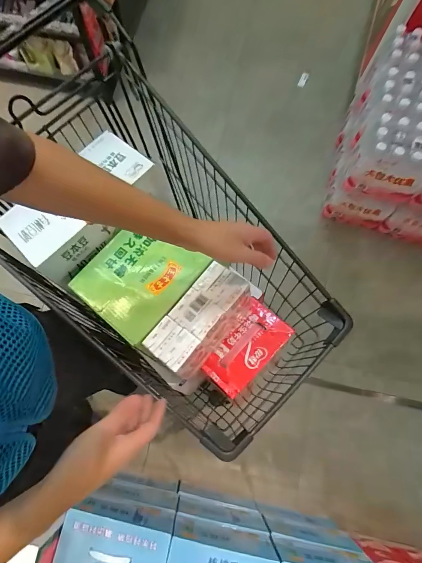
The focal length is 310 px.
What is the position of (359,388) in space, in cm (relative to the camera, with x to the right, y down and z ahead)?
(62.9, 46.5, 133.0)

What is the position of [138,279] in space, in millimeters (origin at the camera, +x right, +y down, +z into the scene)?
(-135, -1, 570)

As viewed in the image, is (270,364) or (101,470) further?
(270,364)

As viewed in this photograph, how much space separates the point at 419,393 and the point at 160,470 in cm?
106.9

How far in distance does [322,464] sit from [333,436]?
11.3 cm

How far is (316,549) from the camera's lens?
2.799ft

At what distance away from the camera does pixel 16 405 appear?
352 mm

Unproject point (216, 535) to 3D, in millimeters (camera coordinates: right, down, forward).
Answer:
(14, 713, 827)

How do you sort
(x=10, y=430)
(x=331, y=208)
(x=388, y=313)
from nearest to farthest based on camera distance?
(x=10, y=430) < (x=388, y=313) < (x=331, y=208)

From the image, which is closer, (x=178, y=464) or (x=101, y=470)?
(x=101, y=470)

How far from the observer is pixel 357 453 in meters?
1.157

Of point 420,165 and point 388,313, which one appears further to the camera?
point 388,313

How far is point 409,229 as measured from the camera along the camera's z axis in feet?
4.548

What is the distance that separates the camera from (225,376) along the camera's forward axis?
0.589 m

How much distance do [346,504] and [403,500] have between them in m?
0.186

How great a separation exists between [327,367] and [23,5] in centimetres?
200.1

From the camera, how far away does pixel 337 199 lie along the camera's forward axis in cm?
136.9

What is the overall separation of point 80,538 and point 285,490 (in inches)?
29.53

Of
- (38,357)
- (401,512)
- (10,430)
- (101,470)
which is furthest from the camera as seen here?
(401,512)

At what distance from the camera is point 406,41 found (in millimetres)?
1153

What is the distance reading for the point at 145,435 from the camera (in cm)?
36.1

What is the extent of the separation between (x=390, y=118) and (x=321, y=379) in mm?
1008

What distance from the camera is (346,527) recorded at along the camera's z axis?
1128 mm
